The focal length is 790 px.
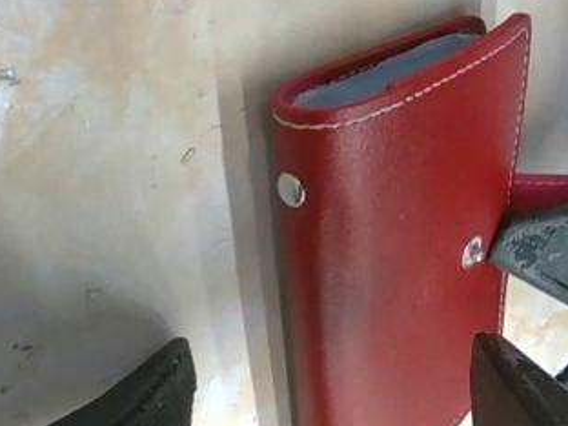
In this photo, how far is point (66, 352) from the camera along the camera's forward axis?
13.4 centimetres

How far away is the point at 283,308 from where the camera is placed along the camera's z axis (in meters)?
0.168

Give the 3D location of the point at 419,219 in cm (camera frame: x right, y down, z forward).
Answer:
(2.9, 0.1, 16.6)

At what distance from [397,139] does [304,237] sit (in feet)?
0.085

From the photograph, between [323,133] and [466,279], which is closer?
[323,133]

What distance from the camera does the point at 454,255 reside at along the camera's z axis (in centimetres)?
18.3

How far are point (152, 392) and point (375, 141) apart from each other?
62mm

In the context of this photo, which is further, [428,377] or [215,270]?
[428,377]

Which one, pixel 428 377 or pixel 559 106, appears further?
pixel 559 106

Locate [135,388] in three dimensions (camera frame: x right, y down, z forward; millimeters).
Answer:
(-21, 26, 115)

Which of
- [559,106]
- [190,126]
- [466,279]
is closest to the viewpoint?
[190,126]

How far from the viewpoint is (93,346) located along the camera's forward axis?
0.138 m

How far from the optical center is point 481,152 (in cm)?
17.6

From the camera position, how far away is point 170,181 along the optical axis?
0.455ft

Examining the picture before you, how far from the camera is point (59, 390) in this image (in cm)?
13.5

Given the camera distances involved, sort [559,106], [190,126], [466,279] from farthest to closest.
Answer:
[559,106] → [466,279] → [190,126]

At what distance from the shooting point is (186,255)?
14.6cm

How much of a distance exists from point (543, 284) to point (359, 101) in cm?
8.7

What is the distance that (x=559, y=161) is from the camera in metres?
0.247

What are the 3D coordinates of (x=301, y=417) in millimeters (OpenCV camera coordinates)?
(4, 46, 176)

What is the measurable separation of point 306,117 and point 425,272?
55mm

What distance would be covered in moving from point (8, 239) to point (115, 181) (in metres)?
0.020

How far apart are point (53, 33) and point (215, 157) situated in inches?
1.51
